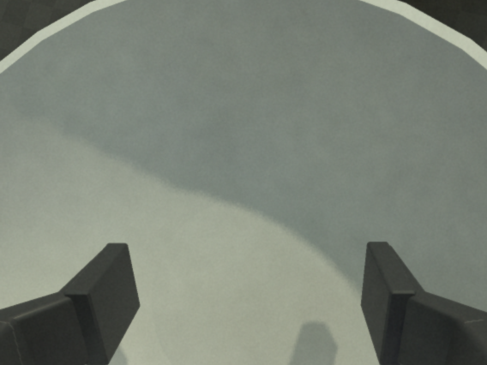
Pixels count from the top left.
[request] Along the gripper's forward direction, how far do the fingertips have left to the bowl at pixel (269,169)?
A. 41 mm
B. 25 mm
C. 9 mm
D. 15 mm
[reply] A.
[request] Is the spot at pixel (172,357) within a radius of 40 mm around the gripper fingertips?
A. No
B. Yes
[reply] A.
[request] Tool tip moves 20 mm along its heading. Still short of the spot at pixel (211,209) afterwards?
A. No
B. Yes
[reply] B.
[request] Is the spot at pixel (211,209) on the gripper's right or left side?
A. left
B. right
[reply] A.
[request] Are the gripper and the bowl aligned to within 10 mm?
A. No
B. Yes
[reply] A.
